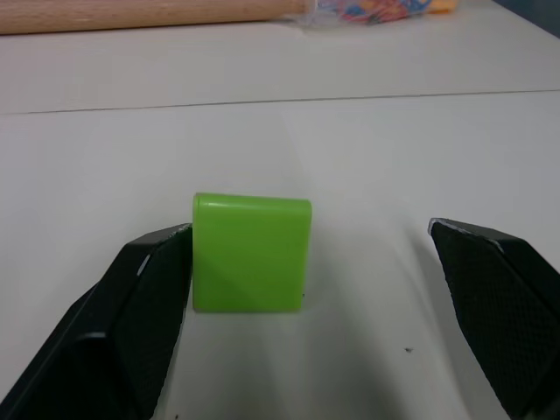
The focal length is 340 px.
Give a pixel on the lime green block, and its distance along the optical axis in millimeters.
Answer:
(251, 252), 90 millimeters

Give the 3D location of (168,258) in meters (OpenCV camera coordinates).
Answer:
(-0.025, 0.012, 0.078)

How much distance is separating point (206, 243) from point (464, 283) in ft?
0.21

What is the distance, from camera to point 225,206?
87 millimetres

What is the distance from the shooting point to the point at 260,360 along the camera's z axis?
0.09 metres

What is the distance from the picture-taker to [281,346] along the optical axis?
0.303 feet

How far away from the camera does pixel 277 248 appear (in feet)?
0.30

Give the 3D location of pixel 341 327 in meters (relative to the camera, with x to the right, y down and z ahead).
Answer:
(0.018, 0.035, 0.097)

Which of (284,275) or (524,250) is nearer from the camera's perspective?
(524,250)

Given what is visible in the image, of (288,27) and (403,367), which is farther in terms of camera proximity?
(288,27)

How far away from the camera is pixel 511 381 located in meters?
0.07

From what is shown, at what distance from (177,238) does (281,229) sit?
0.086 feet

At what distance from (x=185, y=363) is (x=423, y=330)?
66 millimetres

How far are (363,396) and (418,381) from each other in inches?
0.59

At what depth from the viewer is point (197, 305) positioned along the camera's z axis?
94 millimetres

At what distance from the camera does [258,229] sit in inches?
3.50

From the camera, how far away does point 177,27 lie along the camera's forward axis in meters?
0.26
